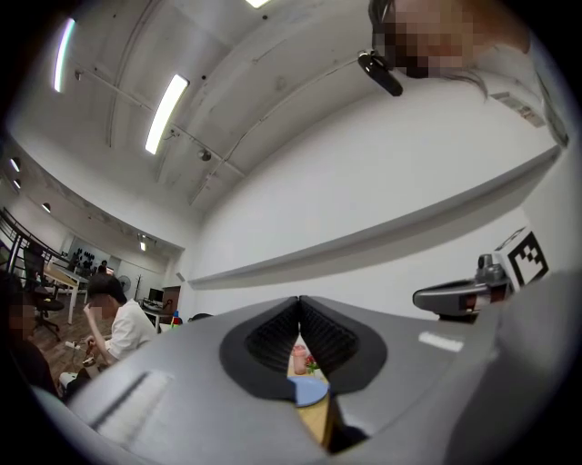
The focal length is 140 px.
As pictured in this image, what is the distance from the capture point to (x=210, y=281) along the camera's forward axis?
1.818 meters

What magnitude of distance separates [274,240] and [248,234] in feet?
1.269

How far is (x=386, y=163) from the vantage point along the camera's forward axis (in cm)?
67.8

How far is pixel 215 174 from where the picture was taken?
2.071 metres

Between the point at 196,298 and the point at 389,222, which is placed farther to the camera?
the point at 196,298

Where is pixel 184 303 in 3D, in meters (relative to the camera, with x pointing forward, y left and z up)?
(1.934, 1.994, -1.352)

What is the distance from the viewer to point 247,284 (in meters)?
1.244

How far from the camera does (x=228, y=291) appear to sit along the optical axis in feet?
4.604

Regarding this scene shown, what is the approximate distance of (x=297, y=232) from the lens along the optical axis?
0.889 m

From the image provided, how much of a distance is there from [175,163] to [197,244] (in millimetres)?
1654

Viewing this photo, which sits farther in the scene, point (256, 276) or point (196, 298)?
point (196, 298)

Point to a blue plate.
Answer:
[310, 390]

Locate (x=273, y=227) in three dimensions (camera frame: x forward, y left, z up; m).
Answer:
(1.079, 0.155, 0.025)

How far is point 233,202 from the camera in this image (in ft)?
6.444

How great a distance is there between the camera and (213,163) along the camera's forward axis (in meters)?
2.027

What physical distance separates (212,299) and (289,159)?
2.048m

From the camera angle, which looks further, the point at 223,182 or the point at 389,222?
the point at 223,182

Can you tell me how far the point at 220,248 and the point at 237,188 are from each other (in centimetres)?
105.3
